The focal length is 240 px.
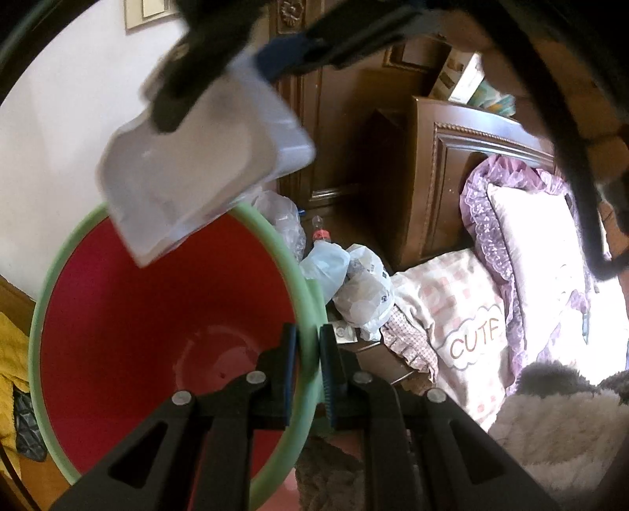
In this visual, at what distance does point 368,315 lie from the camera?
304mm

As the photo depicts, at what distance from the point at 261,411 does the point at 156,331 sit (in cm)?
20.5

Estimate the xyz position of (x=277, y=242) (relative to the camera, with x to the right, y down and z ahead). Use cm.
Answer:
(-1.6, -1.5, 14.3)

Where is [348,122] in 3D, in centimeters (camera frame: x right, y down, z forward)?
(7.1, -23.7, 33.9)

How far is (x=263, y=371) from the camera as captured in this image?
8.5 cm

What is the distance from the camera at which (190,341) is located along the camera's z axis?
0.23 meters

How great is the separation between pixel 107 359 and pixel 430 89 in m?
0.58

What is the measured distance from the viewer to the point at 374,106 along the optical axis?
0.32 metres

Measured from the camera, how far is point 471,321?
0.33m

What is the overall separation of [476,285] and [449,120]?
27.8cm

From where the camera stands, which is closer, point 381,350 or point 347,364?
point 347,364

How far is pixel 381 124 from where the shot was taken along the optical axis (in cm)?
32.7

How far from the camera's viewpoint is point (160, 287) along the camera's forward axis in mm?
207

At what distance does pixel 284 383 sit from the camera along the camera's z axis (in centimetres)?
8.0

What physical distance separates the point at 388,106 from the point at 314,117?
13.4cm

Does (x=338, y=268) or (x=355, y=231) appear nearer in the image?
(x=338, y=268)

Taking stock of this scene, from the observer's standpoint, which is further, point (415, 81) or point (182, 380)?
point (415, 81)
